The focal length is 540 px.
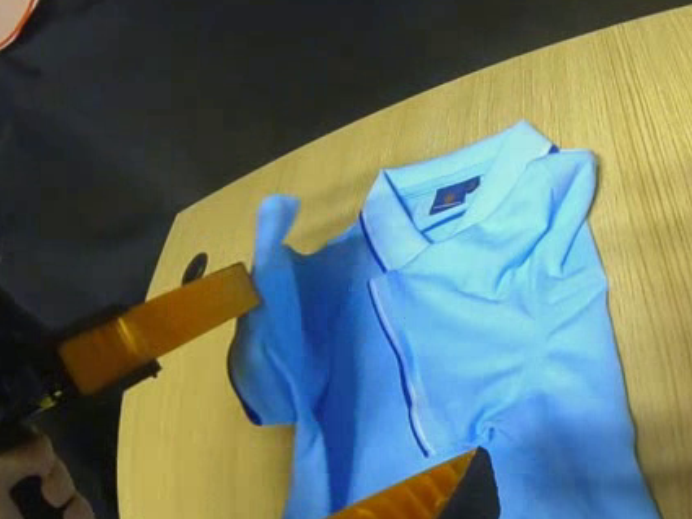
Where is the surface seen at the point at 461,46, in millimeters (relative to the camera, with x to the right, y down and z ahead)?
(92, -226, 449)

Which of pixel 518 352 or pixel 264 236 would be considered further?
pixel 264 236

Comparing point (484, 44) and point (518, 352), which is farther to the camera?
point (484, 44)

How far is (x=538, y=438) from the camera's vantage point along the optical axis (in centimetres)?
23.4

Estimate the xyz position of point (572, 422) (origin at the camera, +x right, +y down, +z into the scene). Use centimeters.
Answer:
(10.3, 9.2, 22.6)

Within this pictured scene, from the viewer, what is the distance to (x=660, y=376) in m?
0.208

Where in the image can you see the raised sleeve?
(272, 251)

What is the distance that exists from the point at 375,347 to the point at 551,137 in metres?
0.214

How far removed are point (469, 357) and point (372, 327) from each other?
0.092m

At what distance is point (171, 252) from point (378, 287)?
1.568 feet

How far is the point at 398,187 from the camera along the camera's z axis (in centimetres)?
43.0

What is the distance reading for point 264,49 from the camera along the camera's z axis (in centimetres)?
49.3

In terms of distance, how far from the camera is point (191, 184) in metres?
0.731

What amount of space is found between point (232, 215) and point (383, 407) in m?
0.410

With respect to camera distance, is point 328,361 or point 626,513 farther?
point 328,361

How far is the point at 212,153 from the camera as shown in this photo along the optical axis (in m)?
0.664

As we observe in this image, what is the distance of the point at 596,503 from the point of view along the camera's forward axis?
0.197 metres

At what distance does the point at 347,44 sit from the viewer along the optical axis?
0.473 m
